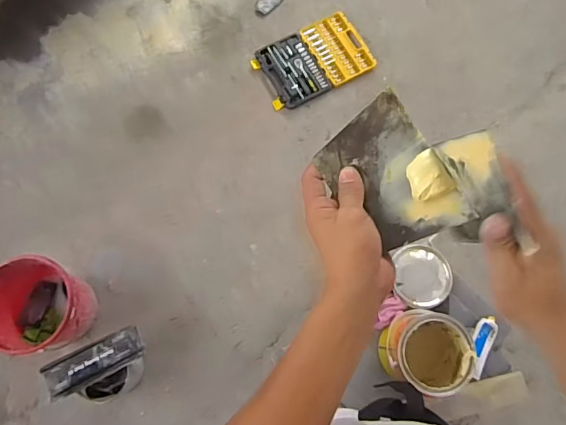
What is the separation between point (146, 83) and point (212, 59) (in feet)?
0.90

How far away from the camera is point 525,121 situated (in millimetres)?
1803

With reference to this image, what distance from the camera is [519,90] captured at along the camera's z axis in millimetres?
1813

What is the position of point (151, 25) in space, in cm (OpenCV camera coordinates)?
(-52.9, -75.3, 185.8)

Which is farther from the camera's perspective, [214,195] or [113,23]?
[113,23]

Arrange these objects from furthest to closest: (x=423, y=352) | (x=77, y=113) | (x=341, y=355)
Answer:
(x=77, y=113) > (x=423, y=352) > (x=341, y=355)

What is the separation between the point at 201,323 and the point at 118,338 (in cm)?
30.4

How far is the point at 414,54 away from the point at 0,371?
1.86m

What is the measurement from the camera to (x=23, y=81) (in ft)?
5.82

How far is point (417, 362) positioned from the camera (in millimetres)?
1037

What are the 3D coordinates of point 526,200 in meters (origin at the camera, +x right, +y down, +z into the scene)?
(0.177, -0.009, 0.325)

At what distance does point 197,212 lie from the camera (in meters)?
1.61

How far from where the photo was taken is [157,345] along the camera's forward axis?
1473 millimetres

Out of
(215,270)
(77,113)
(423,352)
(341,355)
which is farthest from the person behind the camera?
(77,113)

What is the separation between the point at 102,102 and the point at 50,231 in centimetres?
52.3

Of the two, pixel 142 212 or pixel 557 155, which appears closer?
pixel 142 212

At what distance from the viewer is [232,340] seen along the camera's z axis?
4.993 ft

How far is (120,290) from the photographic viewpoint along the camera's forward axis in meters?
1.55

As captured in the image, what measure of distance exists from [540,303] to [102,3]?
2031mm

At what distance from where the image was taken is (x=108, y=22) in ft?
6.10

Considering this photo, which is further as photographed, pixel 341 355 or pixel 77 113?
pixel 77 113

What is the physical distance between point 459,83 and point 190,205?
3.819ft

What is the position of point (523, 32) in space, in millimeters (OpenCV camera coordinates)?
(967, -721, 1807)
